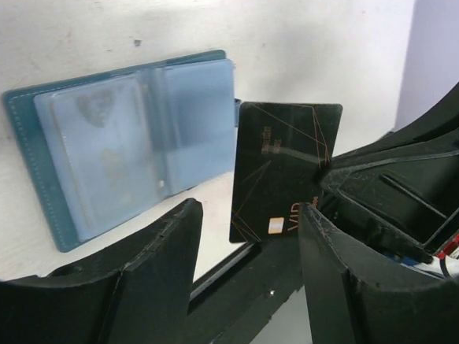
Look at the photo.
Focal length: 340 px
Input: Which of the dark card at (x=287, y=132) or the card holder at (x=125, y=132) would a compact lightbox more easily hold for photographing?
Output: the dark card
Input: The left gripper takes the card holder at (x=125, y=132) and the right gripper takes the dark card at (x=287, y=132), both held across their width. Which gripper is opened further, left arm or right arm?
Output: left arm
